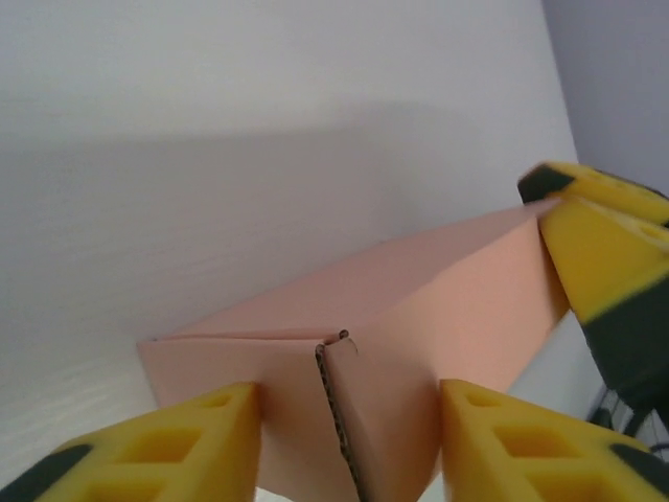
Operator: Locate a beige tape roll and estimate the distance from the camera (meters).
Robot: I don't see a beige tape roll.
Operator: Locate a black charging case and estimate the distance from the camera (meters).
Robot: I can't spot any black charging case.
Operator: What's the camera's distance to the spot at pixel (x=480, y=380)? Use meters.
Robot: About 0.108 m
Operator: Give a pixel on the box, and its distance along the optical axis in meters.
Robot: (x=418, y=303), 0.095 m
